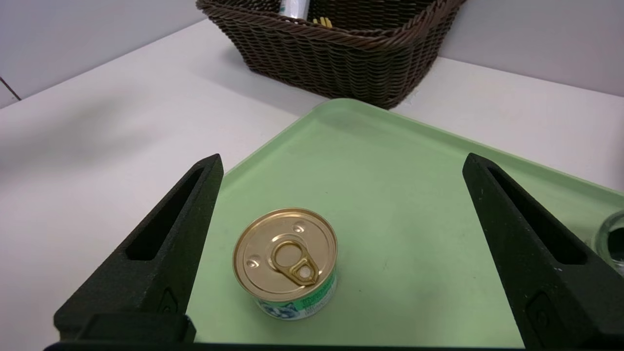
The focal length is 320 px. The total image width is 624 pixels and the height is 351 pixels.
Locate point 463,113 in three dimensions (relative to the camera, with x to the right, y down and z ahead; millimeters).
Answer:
(159, -68, 335)

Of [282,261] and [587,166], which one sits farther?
[587,166]

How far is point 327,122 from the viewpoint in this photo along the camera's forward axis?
1.136 ft

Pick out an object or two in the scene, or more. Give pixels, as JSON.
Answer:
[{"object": "glass dish", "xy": [609, 241]}]

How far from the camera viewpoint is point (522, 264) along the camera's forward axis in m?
0.08

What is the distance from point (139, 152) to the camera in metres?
0.35

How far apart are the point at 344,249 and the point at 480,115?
0.696 feet

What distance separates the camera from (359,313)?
0.661 feet

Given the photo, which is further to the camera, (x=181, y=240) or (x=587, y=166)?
(x=587, y=166)

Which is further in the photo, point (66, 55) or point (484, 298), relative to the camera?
point (66, 55)

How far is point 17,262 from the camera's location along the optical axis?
10.45 inches

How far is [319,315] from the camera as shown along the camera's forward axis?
204 millimetres

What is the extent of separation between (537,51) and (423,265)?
11.59 inches

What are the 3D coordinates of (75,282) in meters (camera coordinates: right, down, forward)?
(-0.187, 0.082, 0.245)

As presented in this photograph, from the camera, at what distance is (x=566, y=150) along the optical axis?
0.28 meters

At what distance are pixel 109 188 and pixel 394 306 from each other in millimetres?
290

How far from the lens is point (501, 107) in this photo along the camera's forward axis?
1.090ft

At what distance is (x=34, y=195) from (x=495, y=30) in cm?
53.3
